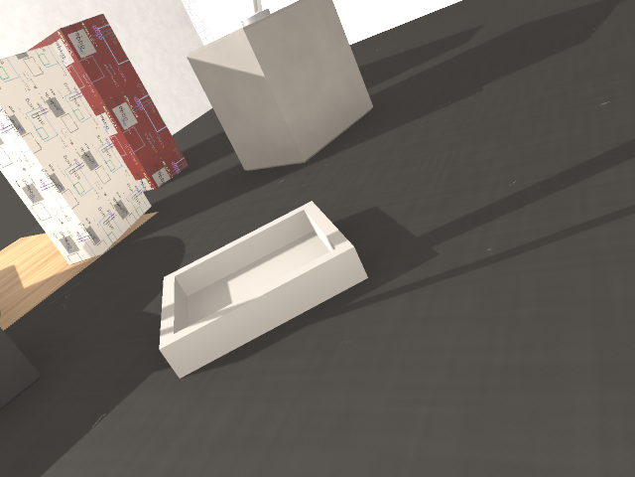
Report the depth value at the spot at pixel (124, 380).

24.8 centimetres

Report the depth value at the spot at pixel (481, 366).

16.3 centimetres

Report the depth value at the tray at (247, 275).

28.5 centimetres

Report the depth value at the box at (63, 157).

44.1 centimetres

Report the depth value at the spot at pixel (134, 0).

356.5 centimetres

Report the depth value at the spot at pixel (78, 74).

55.1 centimetres

